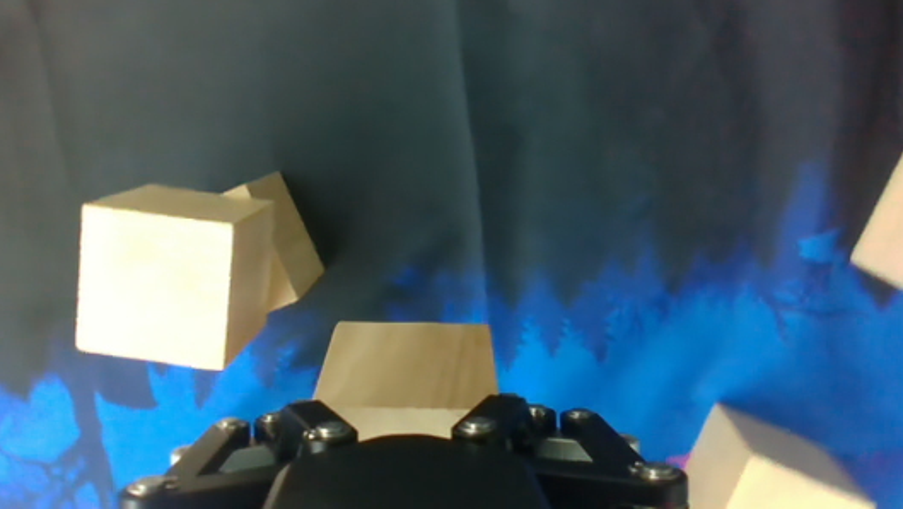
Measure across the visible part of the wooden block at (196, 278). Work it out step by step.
Physical size ≈ 7.5 cm
Edges: (81, 269), (267, 284)
Size in the image = √((267 - 81)² + (284 - 269)²) = 187 px
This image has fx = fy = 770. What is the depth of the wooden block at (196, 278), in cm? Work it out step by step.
Distance from the camera = focal length × physical size / size in the image = 770 × 7.5 / 187 = 30.9 cm
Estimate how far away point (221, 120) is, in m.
0.405
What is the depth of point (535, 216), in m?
0.397
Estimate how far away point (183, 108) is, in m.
0.406
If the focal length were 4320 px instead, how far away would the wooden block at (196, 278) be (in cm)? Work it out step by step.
Distance from the camera = focal length × physical size / size in the image = 4320 × 7.5 / 187 = 173.3 cm
